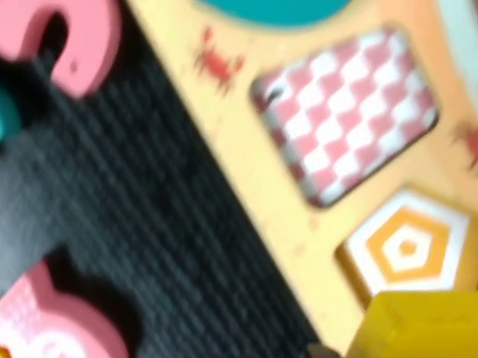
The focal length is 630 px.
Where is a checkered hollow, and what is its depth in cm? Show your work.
Position in the image: (349, 106)
Edges: (321, 51), (379, 167)
Size in the image = sqrt((379 - 321)^2 + (167 - 51)^2) = 130 px
Physical size: about 2.9 cm
Depth = focal length * physical size / size in the image = 630 * 2.9 / 130 = 14.1 cm
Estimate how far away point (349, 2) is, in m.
0.132
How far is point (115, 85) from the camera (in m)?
0.150
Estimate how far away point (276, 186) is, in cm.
14.8
